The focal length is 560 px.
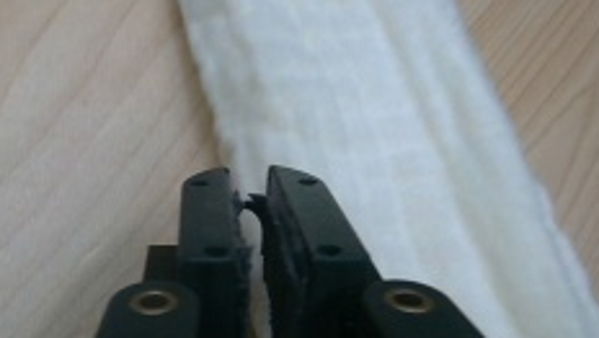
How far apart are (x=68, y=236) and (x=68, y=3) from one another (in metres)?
0.066

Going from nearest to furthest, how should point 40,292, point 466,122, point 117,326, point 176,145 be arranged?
point 117,326, point 40,292, point 176,145, point 466,122

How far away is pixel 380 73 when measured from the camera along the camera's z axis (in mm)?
158

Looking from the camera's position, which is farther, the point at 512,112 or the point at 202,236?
the point at 512,112

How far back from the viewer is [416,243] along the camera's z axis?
138 millimetres

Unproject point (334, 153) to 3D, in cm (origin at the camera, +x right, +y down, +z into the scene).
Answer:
(0.8, -0.3, 13.8)

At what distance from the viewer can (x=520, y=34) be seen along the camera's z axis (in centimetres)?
18.0

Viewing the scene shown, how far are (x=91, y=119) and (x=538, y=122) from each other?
0.392 feet

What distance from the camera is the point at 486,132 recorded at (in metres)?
0.154

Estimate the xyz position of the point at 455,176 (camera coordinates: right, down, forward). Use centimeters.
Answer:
(3.8, 0.2, 14.7)

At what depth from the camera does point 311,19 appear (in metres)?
0.161

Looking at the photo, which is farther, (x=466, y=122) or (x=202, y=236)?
(x=466, y=122)

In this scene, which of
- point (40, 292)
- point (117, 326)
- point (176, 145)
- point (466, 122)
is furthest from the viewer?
point (466, 122)

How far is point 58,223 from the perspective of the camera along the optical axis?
0.384 feet

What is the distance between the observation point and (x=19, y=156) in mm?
122

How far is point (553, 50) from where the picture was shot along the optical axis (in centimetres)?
18.1

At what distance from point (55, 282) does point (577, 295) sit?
121mm

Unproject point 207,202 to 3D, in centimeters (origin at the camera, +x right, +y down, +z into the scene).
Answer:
(-1.6, 0.6, 9.6)

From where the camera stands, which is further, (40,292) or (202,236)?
(40,292)

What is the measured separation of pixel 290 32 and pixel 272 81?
0.018m

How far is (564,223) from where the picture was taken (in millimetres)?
153

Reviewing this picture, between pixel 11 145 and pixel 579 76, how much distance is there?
15.8 centimetres

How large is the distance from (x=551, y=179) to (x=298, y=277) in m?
0.099
